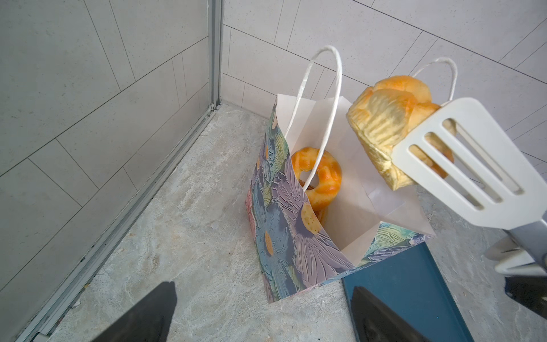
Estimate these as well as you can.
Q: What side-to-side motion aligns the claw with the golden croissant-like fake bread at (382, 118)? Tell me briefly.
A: It's 3.9 inches to the right.
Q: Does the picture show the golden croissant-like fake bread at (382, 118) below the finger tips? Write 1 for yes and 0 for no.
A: 0.
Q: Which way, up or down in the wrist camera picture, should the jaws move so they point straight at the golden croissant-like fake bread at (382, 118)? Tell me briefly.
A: Up, in its own frame.
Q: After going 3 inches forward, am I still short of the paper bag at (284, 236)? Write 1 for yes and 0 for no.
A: 1
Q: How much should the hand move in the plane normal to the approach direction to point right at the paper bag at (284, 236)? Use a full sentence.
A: The gripper should go 1.1 inches to the right and 3.5 inches down.
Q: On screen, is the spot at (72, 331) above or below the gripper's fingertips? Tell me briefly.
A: The spot at (72, 331) appears below the gripper's fingertips in the image.
